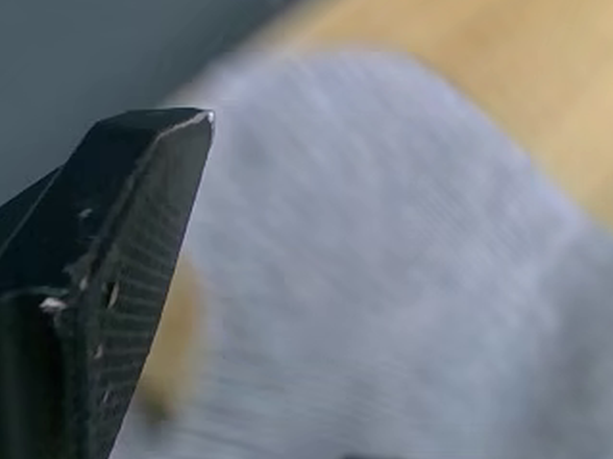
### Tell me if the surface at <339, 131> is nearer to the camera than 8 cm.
no

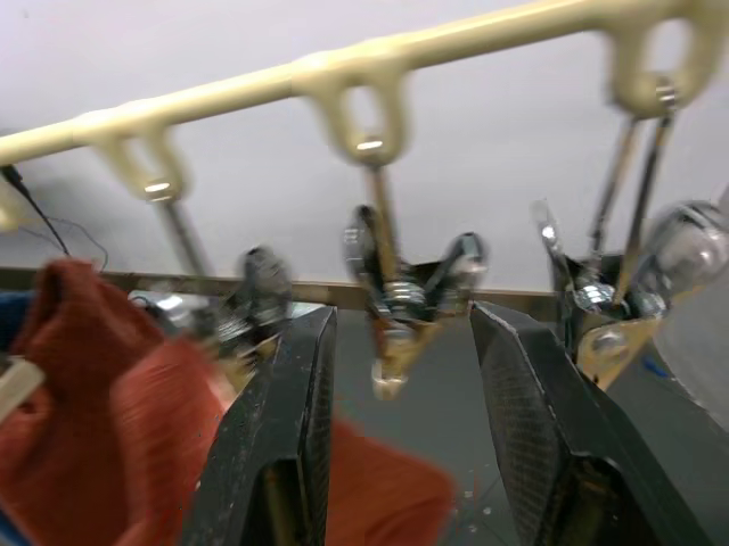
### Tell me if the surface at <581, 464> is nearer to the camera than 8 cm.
yes

